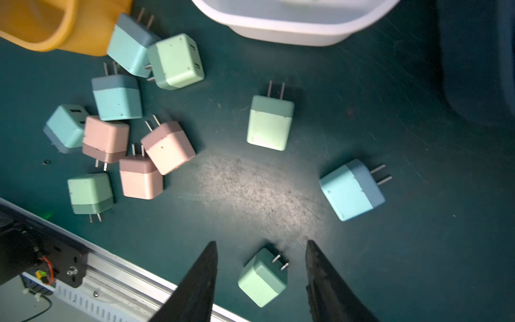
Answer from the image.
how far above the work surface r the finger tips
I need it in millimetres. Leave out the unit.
120
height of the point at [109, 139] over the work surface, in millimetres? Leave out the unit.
23
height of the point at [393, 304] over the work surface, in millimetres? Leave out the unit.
0
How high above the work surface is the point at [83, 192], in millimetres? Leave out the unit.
25
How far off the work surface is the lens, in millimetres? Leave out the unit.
204
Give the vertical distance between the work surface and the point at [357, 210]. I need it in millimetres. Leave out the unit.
27
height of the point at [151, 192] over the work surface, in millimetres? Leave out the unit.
20
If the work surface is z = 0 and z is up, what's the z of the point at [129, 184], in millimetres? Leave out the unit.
25
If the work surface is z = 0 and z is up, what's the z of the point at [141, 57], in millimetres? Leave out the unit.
22
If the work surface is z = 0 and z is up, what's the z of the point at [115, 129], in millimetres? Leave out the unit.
20
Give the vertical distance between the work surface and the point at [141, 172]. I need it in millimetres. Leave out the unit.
26
